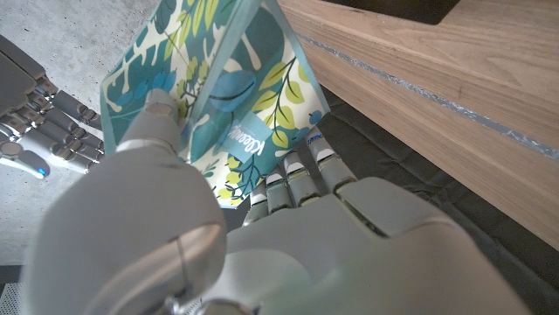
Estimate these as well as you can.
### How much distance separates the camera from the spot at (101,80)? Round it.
The spot at (101,80) sits about 27 inches away.

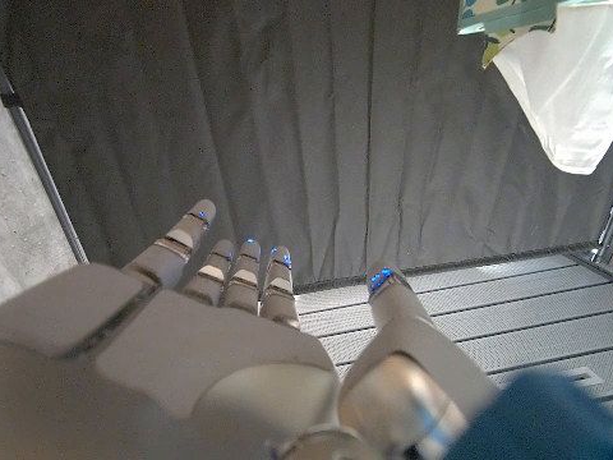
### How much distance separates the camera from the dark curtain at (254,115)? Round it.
The dark curtain at (254,115) sits about 25 inches away.

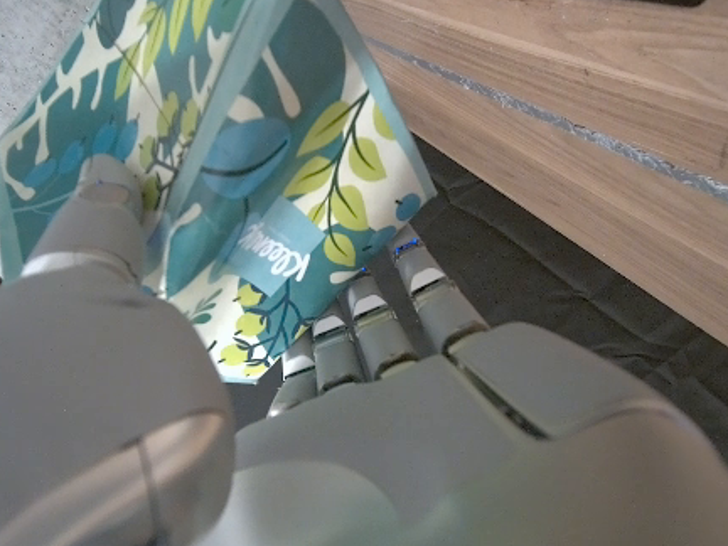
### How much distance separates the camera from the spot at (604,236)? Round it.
The spot at (604,236) sits about 19 inches away.

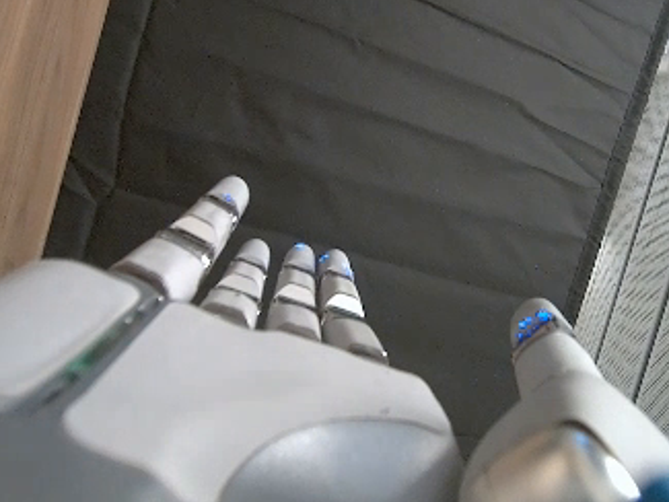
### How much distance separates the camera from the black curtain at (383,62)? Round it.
The black curtain at (383,62) sits about 26 inches away.

